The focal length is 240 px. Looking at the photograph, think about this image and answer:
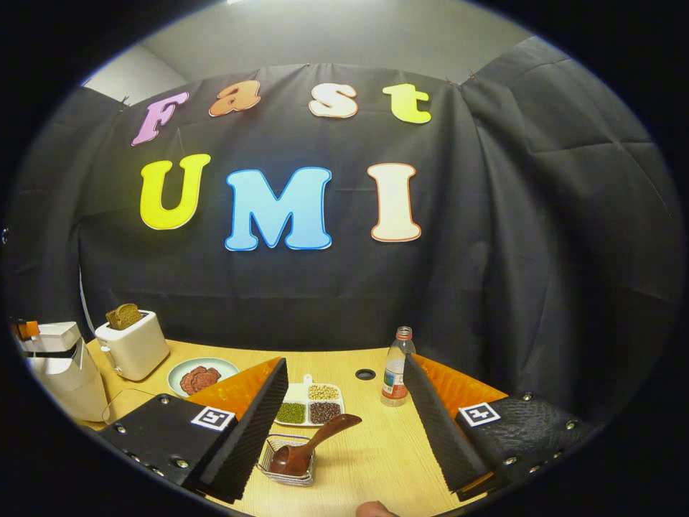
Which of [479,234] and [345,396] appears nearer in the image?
[345,396]

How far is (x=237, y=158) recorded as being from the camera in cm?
64.5

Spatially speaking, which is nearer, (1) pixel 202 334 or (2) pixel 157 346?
(2) pixel 157 346

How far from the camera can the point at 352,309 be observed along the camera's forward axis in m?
0.716

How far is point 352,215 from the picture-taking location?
698 millimetres

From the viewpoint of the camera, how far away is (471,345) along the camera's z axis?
61.6cm

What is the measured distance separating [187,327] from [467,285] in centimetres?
98.1

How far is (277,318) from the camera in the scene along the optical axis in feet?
2.280

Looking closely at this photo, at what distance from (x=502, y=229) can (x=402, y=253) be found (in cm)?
33.7

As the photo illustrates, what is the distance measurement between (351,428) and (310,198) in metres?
0.687

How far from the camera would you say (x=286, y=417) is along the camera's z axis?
346 mm

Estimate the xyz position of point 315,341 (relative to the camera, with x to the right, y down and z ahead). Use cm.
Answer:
(-9.6, 31.0, 71.3)

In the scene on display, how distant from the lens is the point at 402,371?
0.369 meters

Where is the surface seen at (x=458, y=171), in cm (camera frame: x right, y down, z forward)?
(40.1, -35.0, 68.9)

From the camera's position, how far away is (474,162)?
0.666 metres

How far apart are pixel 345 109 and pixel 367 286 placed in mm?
721

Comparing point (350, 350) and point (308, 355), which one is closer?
point (308, 355)

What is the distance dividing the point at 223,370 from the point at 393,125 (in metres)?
1.044

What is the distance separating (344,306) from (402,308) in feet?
0.642

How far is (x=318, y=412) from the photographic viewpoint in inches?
14.52

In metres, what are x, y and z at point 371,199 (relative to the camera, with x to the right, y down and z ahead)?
(0.085, -0.211, 0.702)
